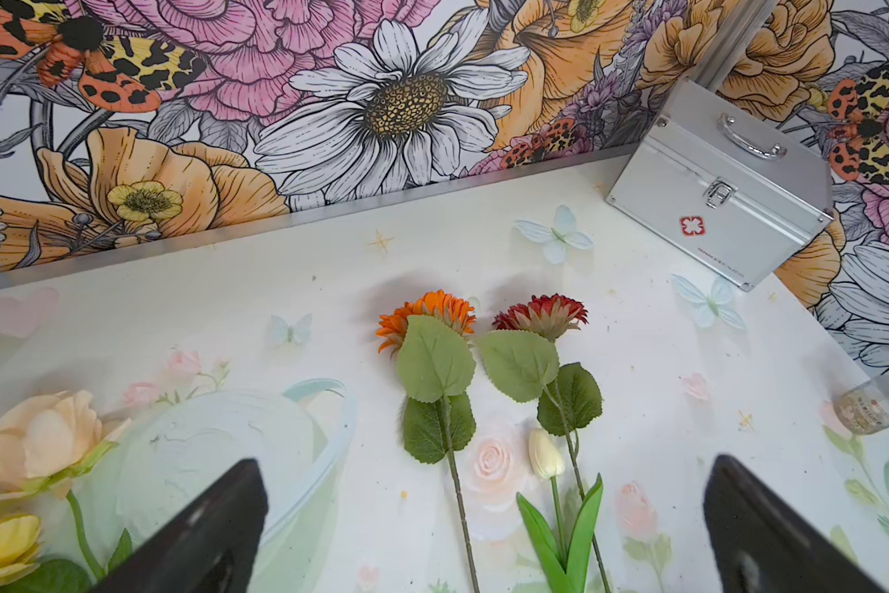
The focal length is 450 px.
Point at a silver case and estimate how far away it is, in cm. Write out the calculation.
Location: (693, 165)
Endpoints: (644, 138), (810, 240)
Size in the image = √((810 − 644)² + (240 − 138)²) = 195 px
True size ≈ 25.3 cm
Distance = focal length × true size / size in the image = 450 × 25.3 / 195 = 58.4 cm
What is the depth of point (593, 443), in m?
0.478
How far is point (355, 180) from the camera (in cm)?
58.4
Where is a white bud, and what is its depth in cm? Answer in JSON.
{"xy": [546, 459], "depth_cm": 42.4}
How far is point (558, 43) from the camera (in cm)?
58.7
